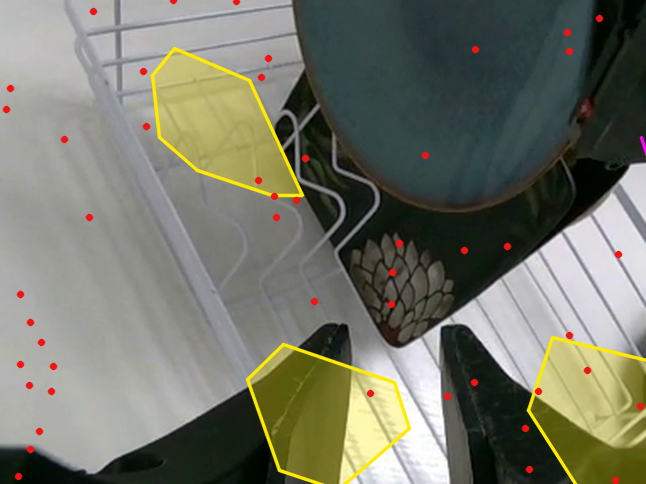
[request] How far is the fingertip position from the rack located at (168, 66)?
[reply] The fingertips are 0.415 m from the rack located at (168, 66).
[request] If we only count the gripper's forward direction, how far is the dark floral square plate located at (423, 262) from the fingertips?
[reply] 0.181 m.
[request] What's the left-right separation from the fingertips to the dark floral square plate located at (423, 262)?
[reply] Probably 0.009 m right.
